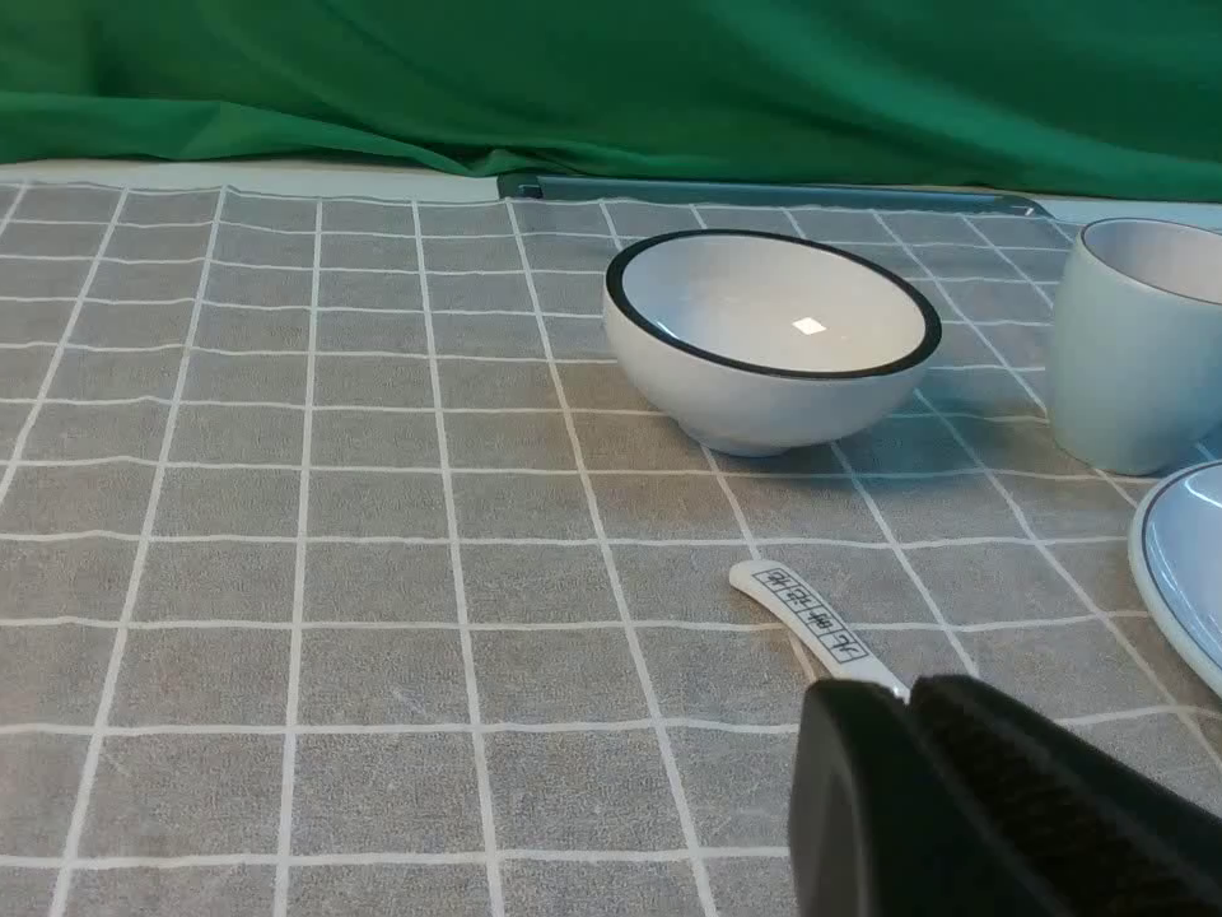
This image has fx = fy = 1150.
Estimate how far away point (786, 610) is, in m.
0.327
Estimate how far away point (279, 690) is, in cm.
30.1
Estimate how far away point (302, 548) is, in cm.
34.9
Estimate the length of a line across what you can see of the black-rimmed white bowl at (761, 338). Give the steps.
True span: about 10.3 cm
Opposite edges: (606, 333), (930, 358)
Apparent span = sqrt((930 - 606)^2 + (358 - 333)^2) = 325 px
